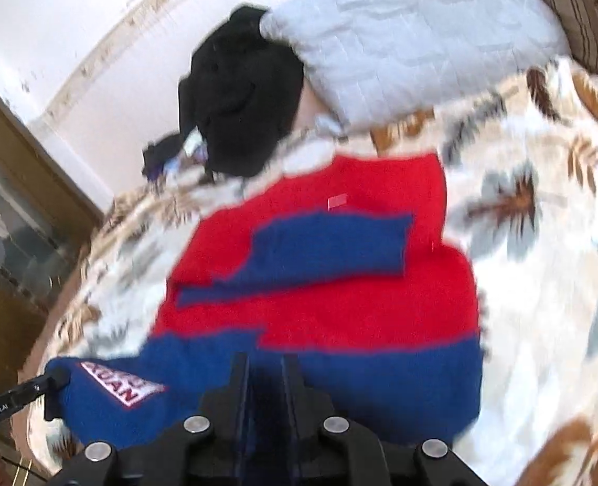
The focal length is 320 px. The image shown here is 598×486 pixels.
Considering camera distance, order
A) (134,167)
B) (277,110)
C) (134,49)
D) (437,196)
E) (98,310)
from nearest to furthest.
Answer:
(437,196)
(98,310)
(277,110)
(134,49)
(134,167)

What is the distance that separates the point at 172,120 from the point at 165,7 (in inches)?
16.72

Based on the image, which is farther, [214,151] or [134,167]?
[134,167]

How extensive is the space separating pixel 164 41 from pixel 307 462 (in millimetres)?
1131

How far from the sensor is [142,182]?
1.226m

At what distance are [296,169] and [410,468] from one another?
21.09 inches

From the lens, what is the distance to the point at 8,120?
2.779 feet

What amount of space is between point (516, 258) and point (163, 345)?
402 mm

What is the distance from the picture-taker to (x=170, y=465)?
5.8 centimetres

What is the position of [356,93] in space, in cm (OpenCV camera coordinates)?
(10.1, -25.2, 49.7)

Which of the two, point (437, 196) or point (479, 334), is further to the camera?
point (437, 196)

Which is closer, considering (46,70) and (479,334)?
(479,334)

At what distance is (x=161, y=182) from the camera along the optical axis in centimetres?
79.9

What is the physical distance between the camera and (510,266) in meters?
0.248

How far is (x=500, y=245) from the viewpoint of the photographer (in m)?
0.269

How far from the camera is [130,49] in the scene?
0.843 meters

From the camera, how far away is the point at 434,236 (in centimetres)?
29.8

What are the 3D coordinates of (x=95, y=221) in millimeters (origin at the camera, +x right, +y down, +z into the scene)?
(-841, -110, 1153)

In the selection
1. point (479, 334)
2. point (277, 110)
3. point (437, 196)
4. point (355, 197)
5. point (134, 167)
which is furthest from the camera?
point (134, 167)

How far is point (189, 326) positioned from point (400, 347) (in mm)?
257

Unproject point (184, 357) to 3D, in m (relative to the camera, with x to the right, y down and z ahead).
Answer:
(-0.125, 0.126, 0.325)

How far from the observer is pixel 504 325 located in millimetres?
213

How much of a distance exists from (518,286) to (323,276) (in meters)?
0.192
